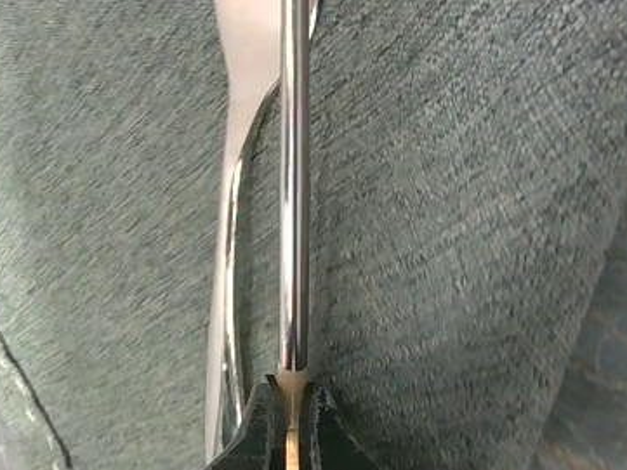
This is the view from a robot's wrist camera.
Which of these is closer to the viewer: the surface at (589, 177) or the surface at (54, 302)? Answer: surface at (589, 177)
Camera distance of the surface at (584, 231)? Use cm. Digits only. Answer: 10.5
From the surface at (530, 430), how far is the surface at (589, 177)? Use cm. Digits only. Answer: 4.7
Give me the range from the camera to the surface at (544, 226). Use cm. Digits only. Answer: 10.9
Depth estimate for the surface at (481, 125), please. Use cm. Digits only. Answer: 11.1
